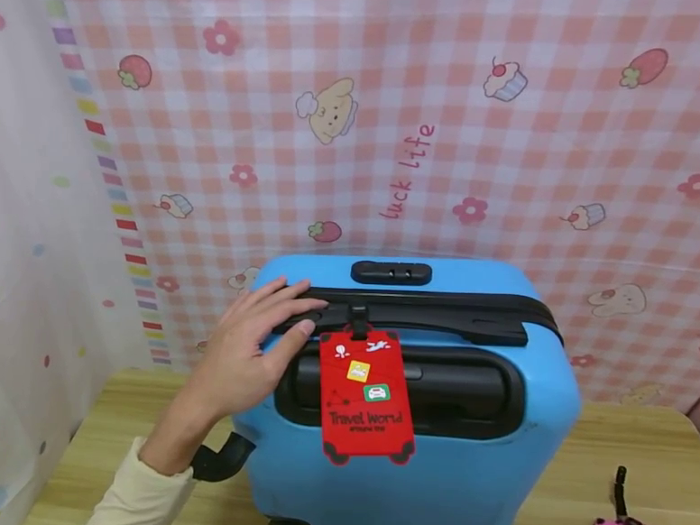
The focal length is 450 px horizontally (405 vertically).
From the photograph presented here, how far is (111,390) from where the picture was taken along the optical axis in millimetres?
797

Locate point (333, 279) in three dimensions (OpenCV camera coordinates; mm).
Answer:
(-18, 20, 468)

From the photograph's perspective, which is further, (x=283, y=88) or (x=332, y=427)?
(x=283, y=88)

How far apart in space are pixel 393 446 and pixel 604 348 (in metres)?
0.528

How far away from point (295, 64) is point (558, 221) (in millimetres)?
372

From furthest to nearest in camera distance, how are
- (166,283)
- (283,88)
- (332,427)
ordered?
(166,283), (283,88), (332,427)

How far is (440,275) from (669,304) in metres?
0.368

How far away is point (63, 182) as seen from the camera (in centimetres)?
56.5

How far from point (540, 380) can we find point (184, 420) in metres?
0.282

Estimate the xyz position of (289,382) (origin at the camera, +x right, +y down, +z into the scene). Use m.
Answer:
(-0.052, 0.112, 0.377)

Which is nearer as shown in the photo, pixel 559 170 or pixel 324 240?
pixel 559 170

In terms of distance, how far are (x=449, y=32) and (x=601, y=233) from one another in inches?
13.00

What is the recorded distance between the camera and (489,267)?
50.7 centimetres

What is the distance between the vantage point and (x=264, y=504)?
0.527 meters

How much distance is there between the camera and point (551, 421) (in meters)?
0.387

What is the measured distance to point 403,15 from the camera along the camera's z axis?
425mm

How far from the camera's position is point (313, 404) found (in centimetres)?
38.5

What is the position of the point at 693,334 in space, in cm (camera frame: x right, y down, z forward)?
(46.8, 10.9, 68.3)

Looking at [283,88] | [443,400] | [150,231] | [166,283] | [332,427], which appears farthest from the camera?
[166,283]

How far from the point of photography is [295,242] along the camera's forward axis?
61.4 centimetres

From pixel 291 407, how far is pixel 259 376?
58 mm

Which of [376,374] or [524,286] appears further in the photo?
[524,286]

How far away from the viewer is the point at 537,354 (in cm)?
39.8
